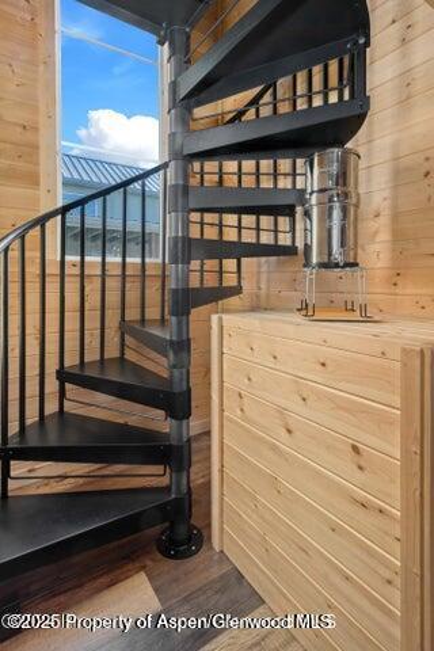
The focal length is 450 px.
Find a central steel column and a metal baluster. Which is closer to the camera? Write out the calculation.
Central steel column: at (179, 308), depth ≈ 179.7 cm
Metal baluster: at (61, 308), depth ≈ 210.5 cm
Comparison: 179.7 < 210.5
Closer to the camera: central steel column
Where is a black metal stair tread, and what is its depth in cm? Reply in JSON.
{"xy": [282, 130], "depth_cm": 160.4}
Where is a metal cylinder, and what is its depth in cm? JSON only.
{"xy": [331, 209], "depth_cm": 168.5}
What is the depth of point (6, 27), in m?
2.196
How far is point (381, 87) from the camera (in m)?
1.936
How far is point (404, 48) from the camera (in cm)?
185.1
